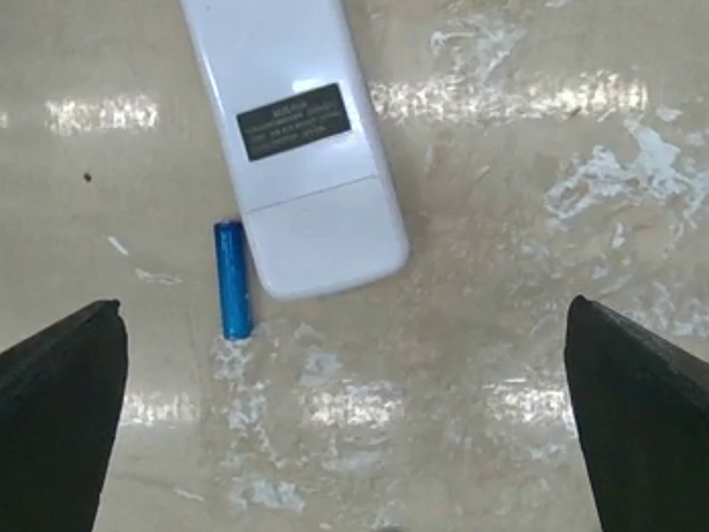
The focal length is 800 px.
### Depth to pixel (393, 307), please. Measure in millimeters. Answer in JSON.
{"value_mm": 295}

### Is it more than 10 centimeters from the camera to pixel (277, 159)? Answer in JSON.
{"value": true}

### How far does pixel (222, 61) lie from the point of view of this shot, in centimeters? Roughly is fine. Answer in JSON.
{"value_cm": 27}

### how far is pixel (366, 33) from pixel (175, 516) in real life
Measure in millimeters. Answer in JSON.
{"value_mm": 197}

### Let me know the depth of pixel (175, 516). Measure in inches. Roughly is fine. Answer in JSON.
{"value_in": 12}

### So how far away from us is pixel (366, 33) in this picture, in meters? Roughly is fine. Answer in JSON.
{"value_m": 0.28}

